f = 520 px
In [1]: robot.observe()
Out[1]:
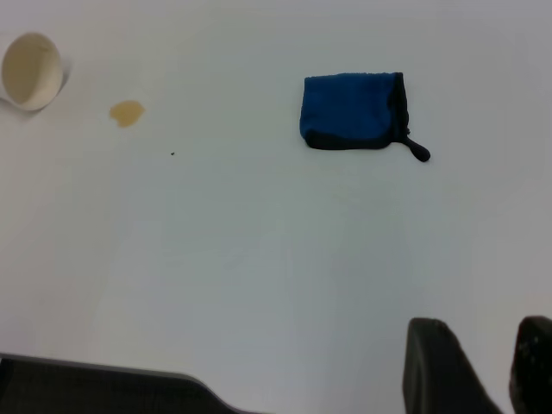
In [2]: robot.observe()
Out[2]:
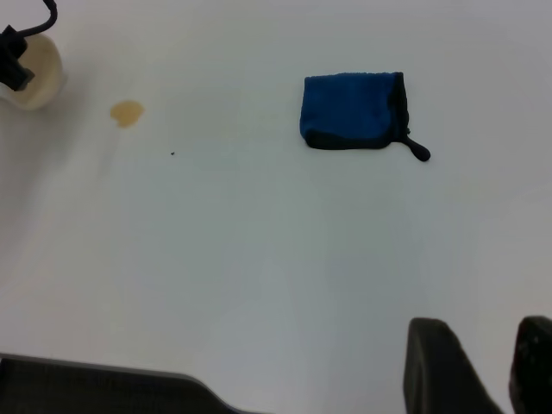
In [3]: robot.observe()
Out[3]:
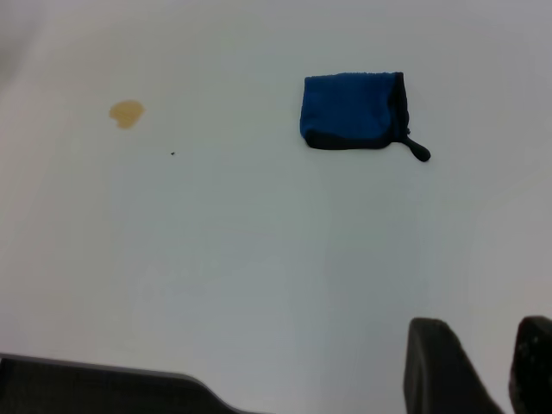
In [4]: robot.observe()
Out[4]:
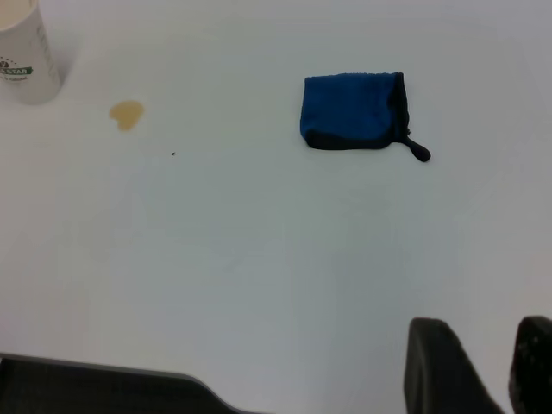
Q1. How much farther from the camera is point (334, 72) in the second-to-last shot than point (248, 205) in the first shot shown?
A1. 108 mm.

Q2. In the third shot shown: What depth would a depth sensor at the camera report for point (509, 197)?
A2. 562 mm.

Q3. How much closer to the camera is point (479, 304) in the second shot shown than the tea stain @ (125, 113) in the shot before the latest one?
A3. 139 mm.

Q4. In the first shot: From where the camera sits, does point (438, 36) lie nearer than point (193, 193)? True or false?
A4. False.

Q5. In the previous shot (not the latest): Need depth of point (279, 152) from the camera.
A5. 600 mm.

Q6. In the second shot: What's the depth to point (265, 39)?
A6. 706 mm.

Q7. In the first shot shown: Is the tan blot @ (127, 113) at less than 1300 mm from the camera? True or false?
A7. True.

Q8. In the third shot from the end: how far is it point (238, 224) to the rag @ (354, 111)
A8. 200 mm.

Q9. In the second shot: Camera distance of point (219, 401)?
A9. 454 mm.

